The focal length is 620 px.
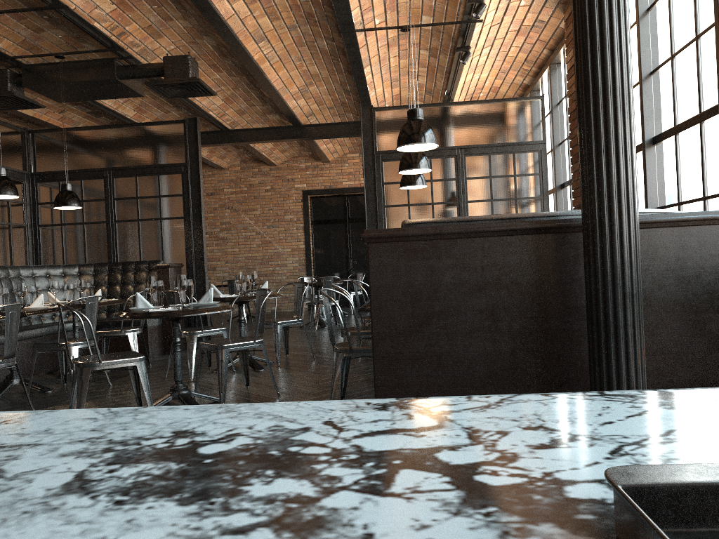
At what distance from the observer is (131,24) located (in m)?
6.46

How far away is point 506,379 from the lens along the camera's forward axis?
2.64 meters

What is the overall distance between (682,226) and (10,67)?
7.20 m

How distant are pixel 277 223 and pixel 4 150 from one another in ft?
24.2

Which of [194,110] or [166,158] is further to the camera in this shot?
[194,110]

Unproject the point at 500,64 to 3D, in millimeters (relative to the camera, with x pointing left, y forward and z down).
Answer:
(-1959, 8623, -2844)

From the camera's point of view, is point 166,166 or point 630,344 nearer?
point 630,344

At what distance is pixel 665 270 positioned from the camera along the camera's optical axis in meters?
2.58

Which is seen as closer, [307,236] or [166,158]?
[166,158]

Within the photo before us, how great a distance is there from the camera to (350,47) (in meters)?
7.06

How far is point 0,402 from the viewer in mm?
5257

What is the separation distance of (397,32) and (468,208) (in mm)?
2353

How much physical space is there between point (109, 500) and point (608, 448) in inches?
9.6

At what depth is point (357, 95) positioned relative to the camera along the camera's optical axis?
9.19 metres

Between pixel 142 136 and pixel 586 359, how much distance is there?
23.9ft

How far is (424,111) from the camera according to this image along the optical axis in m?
8.15

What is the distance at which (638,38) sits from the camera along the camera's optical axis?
4.96 metres

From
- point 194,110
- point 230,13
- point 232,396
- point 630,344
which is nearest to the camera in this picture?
point 630,344

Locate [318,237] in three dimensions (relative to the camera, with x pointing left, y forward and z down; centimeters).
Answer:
(100, 1518, -78)

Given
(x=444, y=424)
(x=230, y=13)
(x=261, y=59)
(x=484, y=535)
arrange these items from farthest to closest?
(x=261, y=59) > (x=230, y=13) > (x=444, y=424) > (x=484, y=535)

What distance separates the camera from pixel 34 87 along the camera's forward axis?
7074 mm

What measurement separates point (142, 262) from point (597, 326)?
6.78 metres

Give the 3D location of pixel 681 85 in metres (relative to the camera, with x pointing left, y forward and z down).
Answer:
(-2.30, 4.44, -1.31)
